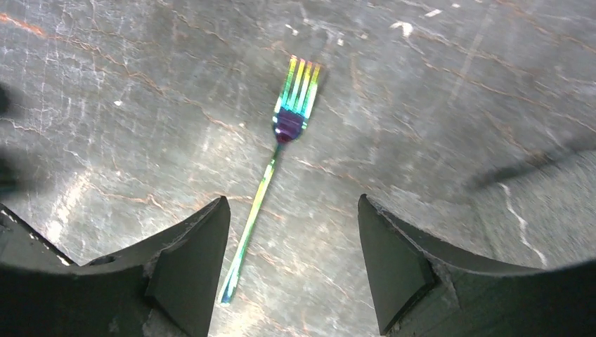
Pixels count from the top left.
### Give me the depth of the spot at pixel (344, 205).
I'd estimate 22.5 centimetres.

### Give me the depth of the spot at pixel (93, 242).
I'd estimate 27.8 centimetres.

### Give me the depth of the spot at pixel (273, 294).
I'd estimate 25.4 centimetres.

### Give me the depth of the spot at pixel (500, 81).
I'd estimate 18.9 centimetres.

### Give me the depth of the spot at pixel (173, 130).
I'd estimate 23.8 centimetres.

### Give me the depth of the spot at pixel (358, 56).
I'd estimate 20.1 centimetres.

